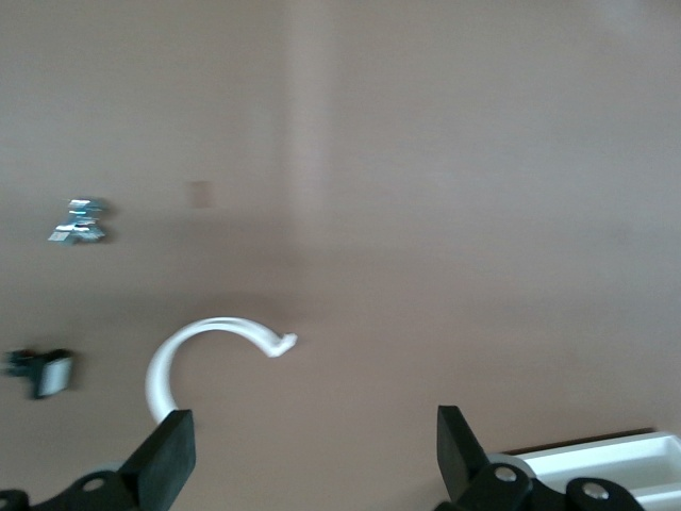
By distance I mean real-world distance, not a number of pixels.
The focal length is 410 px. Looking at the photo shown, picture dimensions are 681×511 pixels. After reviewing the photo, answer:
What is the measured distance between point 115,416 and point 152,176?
294 millimetres

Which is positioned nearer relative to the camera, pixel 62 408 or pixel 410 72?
pixel 410 72

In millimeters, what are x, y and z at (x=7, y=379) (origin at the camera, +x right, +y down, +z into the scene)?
(-395, 140, 481)

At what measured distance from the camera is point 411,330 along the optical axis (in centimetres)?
49.8

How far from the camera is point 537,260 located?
49.1 centimetres

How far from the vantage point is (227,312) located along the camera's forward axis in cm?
48.2

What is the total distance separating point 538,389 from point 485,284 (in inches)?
6.19

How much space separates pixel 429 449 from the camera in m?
0.53

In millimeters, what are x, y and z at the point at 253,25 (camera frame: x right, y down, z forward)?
(-95, -248, 431)

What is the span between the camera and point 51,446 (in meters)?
0.50

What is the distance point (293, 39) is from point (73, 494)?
1.459 feet

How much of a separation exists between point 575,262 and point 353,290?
26.9 cm

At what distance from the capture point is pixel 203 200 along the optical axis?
1.506ft

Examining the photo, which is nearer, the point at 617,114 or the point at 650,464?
the point at 617,114

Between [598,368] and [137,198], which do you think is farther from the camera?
[598,368]

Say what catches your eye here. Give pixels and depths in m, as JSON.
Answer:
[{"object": "white curved strip", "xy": [160, 372], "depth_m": 0.479}]

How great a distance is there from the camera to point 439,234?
1.575 ft

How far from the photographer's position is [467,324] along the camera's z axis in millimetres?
500
